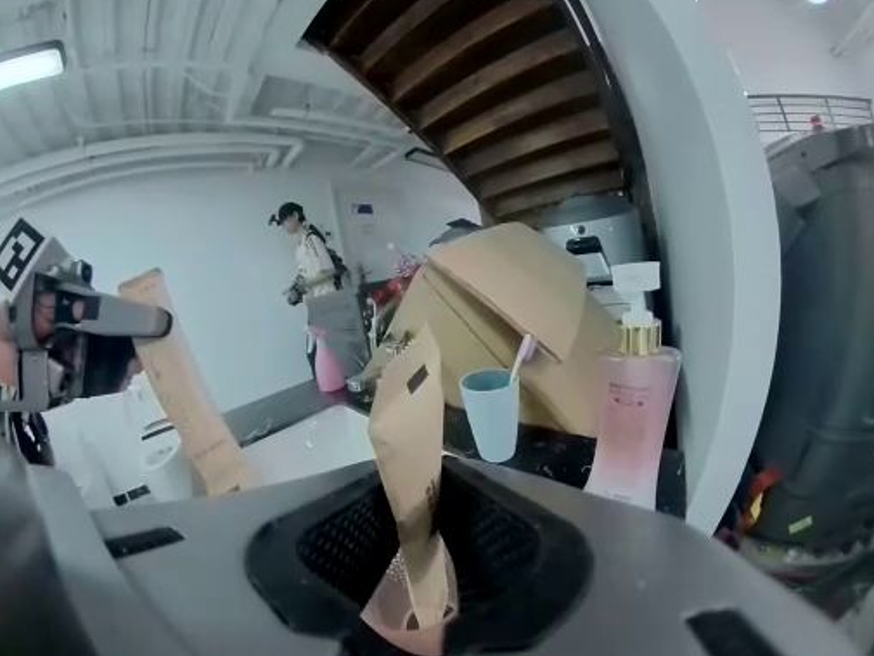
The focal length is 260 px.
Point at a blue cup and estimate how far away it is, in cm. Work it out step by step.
Pixel: (487, 412)
Edges: (468, 416), (516, 416)
Apparent span = 516 - 468 = 48 px
Actual span ≈ 6.5 cm
Depth = focal length × actual span / apparent span = 260 × 6.5 / 48 = 35.2 cm
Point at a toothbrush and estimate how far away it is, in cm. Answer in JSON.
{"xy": [520, 360], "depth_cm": 33.4}
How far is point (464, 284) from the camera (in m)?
0.38
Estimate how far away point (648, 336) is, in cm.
17.1
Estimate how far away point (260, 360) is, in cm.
216.3
